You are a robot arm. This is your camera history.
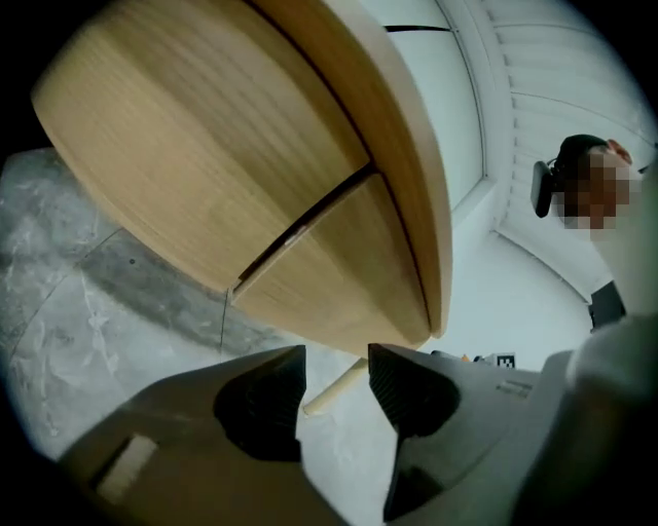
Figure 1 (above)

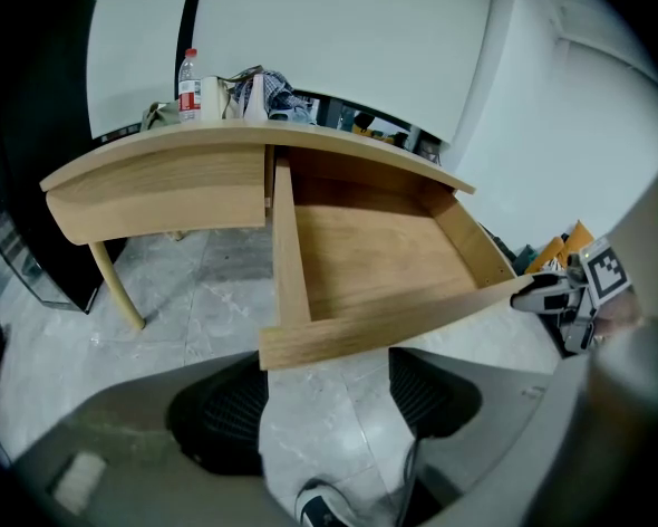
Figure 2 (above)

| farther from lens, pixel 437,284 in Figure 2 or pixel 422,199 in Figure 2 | Pixel 422,199 in Figure 2 |
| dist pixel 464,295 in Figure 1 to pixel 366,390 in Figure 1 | 1.87 m |
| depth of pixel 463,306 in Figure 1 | 1.66 m |
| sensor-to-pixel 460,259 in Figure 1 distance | 1.71 m |
